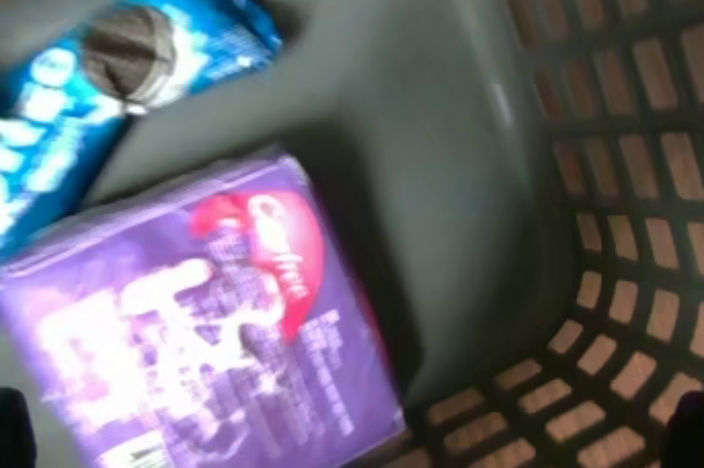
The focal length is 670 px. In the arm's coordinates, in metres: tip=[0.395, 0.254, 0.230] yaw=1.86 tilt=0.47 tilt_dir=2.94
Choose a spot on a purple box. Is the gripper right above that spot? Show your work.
Purple box: at (181, 306)
Where the gripper would land: (245, 265)
Gap right in the image ~ -0.023 m
Gap up in the image ~ -0.015 m
Image right, in the arm's axes = (cos(yaw), sin(yaw)) = (cos(1.86), sin(1.86)) = (-0.285, 0.958)
Image up, in the arm's axes = (-sin(yaw), cos(yaw)) = (-0.958, -0.285)
Move = gap right * image right + gap up * image up = -0.023 * (-0.285, 0.958) + (-0.015) * (-0.958, -0.285) = (0.021, -0.018) m
Goal = tip + move = (0.395, 0.254) + (0.021, -0.018) = (0.416, 0.236) m
Length of the move = sqrt(0.021**2 + (-0.018)**2) = 0.028 m
Lined up (within 0.02 m)? 0.028 >= 0.02, so no
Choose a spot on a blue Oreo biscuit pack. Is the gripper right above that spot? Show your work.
Blue Oreo biscuit pack: at (185, 35)
Where the gripper would land: (245, 265)
Gap right in the image ~ -0.021 m
Gap up in the image ~ 0.087 m
Image right, in the arm's axes = (cos(yaw), sin(yaw)) = (cos(1.86), sin(1.86)) = (-0.285, 0.958)
Image up, in the arm's axes = (-sin(yaw), cos(yaw)) = (-0.958, -0.285)
Move = gap right * image right + gap up * image up = -0.021 * (-0.285, 0.958) + 0.087 * (-0.958, -0.285) = (-0.077, -0.045) m
Goal = tip + move = (0.395, 0.254) + (-0.077, -0.045) = (0.318, 0.209) m
Length of the move = sqrt((-0.077)**2 + (-0.045)**2) = 0.089 m
Lined up (within 0.02 m)? 0.089 >= 0.02, so no
